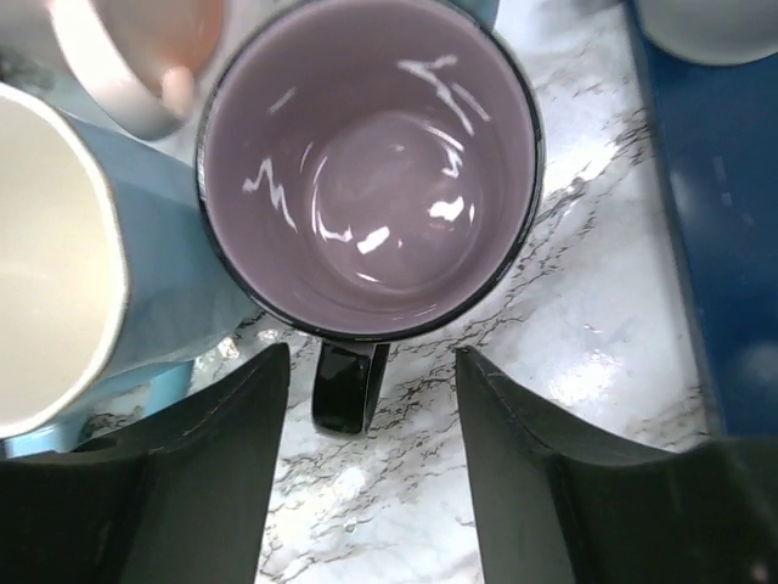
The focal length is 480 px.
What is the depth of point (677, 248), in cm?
19.0
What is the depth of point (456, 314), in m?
0.119
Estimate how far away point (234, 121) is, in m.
0.127
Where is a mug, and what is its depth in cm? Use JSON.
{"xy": [358, 94], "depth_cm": 14.6}
